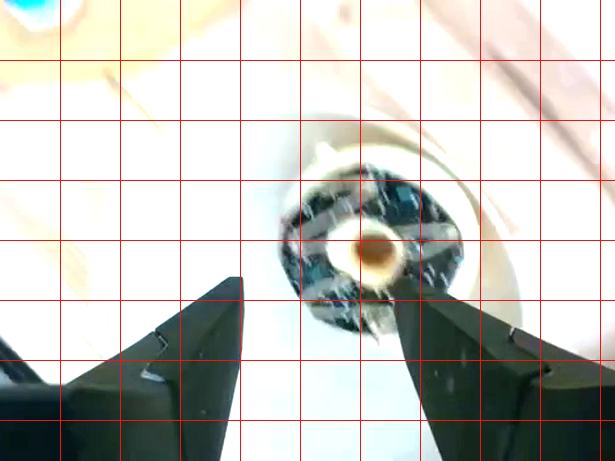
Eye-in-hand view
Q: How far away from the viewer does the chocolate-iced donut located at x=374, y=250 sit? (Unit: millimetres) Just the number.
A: 169
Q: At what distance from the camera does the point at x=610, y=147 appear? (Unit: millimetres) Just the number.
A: 174
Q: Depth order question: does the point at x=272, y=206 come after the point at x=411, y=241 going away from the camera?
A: Yep
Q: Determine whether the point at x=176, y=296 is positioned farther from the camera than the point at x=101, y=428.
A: Yep
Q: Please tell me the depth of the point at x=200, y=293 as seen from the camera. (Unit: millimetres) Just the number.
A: 215
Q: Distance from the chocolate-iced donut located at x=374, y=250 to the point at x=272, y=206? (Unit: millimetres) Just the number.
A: 54
